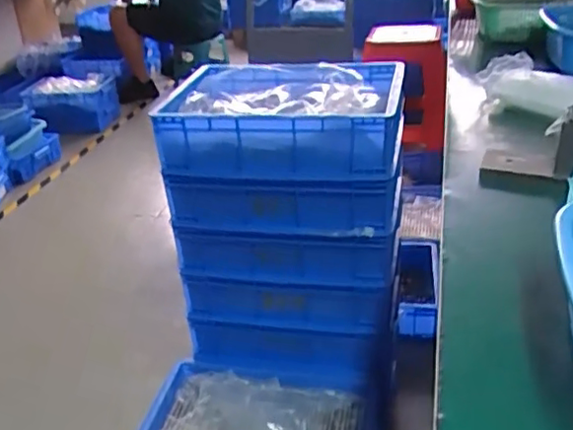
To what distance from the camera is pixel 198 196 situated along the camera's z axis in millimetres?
1107

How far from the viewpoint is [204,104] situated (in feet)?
3.824

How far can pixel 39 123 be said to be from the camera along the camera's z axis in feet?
8.845

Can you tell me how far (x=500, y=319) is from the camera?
47.3 centimetres

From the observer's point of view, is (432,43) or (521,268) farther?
(432,43)

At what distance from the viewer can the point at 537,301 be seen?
48.6 centimetres

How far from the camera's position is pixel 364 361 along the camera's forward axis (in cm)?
116.7

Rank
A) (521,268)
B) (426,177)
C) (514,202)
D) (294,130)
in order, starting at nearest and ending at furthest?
(521,268)
(514,202)
(294,130)
(426,177)

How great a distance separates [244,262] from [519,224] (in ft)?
2.091

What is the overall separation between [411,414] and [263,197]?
2.139ft

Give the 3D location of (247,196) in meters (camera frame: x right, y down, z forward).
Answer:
(-0.068, -0.031, 1.073)

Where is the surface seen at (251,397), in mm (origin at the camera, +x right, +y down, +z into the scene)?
(-64, 336, 1147)

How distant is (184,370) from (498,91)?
79.2 cm

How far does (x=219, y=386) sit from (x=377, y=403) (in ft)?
0.984

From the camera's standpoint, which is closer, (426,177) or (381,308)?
(381,308)

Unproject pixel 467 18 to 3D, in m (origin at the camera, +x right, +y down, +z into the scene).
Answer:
(0.349, -0.379, 1.210)

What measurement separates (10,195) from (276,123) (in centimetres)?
186.5

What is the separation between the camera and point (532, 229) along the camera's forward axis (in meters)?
0.564

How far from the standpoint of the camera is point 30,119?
2691 mm

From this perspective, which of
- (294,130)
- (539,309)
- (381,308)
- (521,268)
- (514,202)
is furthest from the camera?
(381,308)

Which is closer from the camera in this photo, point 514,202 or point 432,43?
point 514,202

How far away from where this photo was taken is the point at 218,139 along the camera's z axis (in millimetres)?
1046

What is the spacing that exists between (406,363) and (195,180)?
702 mm
